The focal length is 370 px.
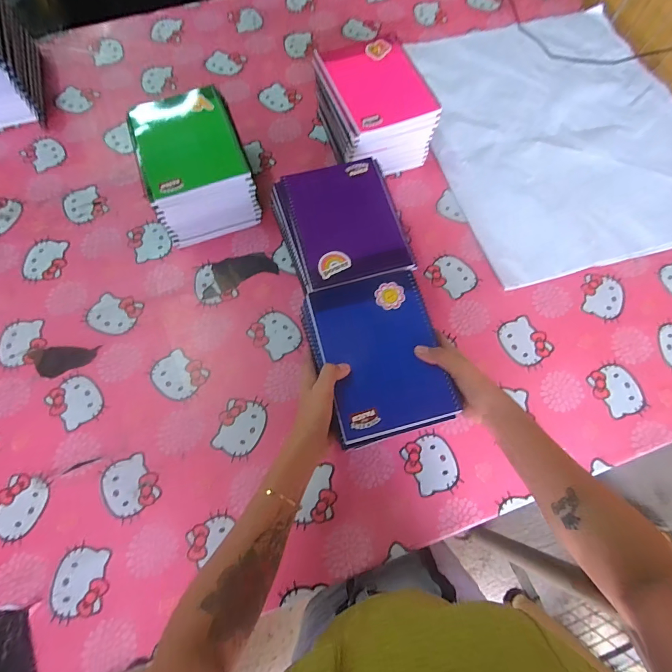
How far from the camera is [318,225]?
539 millimetres

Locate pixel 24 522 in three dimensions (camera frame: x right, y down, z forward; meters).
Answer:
(-0.437, 0.262, 0.514)

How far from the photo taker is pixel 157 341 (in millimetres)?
600

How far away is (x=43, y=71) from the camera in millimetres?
823

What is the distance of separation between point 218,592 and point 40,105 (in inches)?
39.24

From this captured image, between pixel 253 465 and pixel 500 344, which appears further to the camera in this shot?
pixel 500 344

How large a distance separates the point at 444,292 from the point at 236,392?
1.257 feet

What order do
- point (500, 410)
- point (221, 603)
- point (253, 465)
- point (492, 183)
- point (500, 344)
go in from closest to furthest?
point (221, 603) < point (500, 410) < point (253, 465) < point (500, 344) < point (492, 183)

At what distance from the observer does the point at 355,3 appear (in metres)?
0.893

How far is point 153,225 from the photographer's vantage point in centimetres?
67.8

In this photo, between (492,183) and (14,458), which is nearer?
(14,458)

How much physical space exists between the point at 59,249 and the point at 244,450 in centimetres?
50.3

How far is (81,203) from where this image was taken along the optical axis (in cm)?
69.3

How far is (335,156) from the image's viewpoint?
0.723 meters

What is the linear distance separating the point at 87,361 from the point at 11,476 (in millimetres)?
187

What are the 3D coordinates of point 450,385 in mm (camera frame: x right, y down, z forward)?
(142, 62, 453)

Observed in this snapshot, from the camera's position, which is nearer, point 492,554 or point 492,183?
point 492,183

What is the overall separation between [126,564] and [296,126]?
0.812 metres

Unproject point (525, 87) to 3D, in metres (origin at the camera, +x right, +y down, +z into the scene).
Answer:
(0.401, -0.527, 0.778)

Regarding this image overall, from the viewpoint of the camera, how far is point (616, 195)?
68.4 cm

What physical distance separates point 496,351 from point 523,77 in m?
0.621

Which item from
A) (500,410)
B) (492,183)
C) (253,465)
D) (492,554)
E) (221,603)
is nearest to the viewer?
(221,603)

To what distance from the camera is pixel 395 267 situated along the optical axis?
1.659 ft
